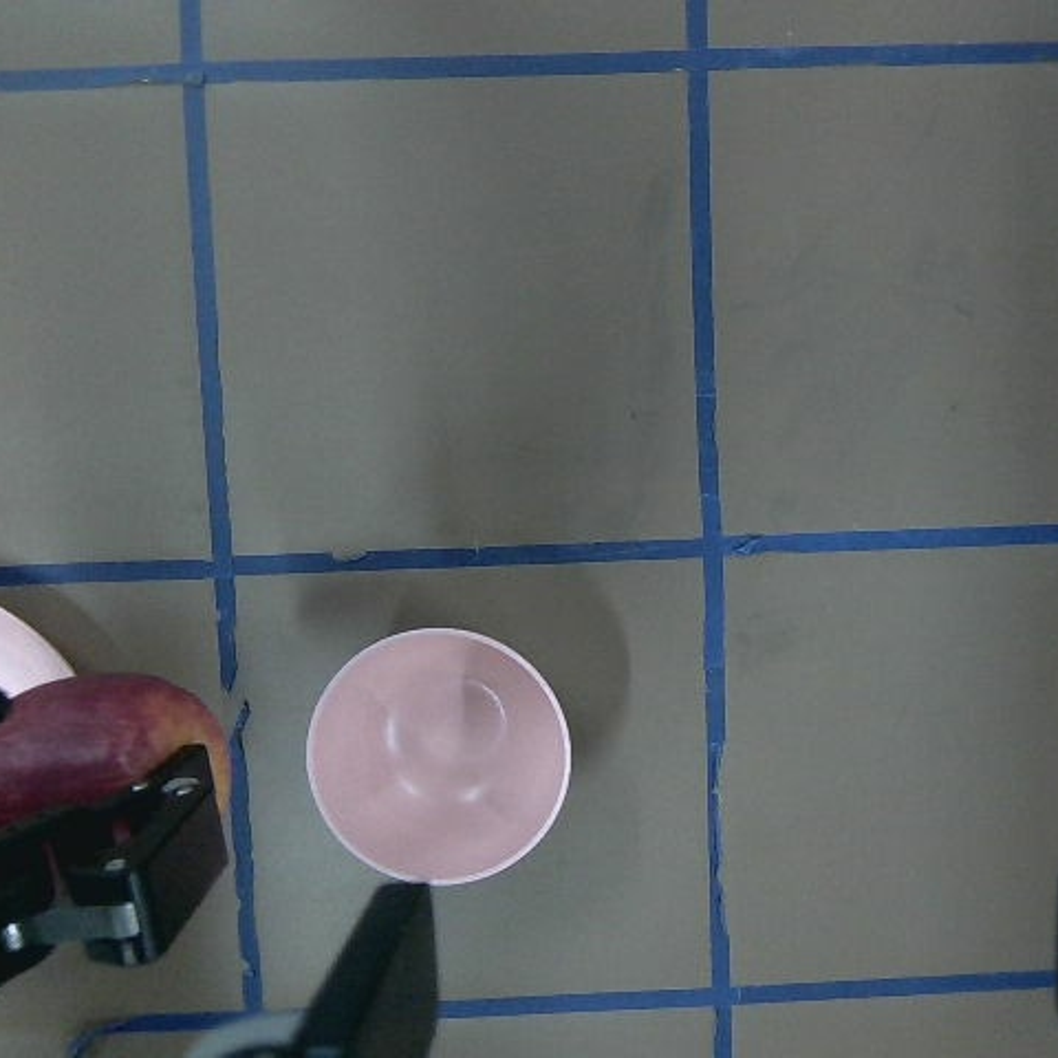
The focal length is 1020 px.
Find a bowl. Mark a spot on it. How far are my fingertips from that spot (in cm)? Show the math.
Where the fingertips would meet: pixel (739, 901), depth ≈ 16.0 cm
Bowl: pixel (435, 739), depth ≈ 51.8 cm
Forward = object depth - fingertip depth = 51.8 - 16.0 = 35.8 cm
Right of the fingertips ≈ -12.7 cm
Down from the fingertips ≈ 4.7 cm
Straight-line distance = √(forward² + right² + down²) = √(35.8² + (-12.7)² + 4.7²) = 38.3 cm
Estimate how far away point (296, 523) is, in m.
0.507
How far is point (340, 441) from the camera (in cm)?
50.4
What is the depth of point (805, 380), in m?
0.508
